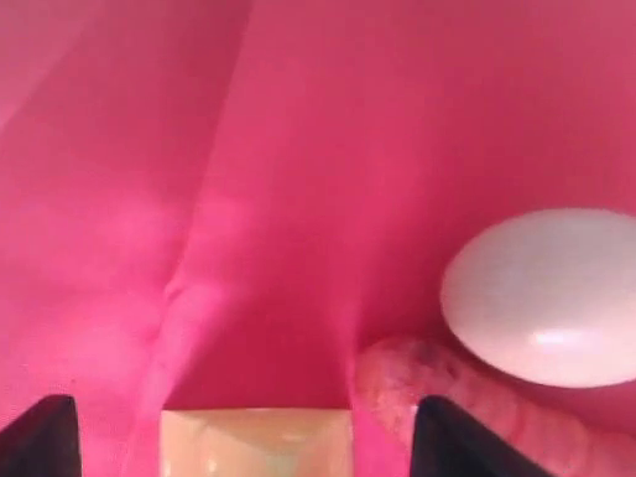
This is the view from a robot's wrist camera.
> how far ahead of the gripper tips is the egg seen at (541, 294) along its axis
about 2.1 cm
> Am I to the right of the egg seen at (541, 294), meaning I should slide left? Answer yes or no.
no
